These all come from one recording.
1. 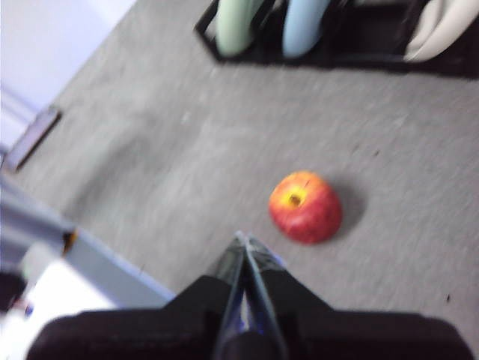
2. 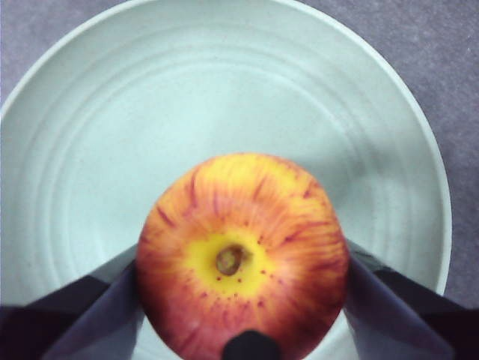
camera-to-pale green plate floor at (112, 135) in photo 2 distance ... 17.1 cm
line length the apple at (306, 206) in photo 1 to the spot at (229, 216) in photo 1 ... 13.8 cm
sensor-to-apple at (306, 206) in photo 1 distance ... 32.2 cm
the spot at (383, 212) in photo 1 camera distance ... 35.4 cm
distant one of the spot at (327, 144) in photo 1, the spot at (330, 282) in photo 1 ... The spot at (327, 144) in photo 1
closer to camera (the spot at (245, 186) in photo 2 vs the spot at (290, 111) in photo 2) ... The spot at (245, 186) in photo 2
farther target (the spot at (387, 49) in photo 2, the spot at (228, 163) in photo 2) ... The spot at (387, 49) in photo 2
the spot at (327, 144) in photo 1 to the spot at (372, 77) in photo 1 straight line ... 11.2 cm
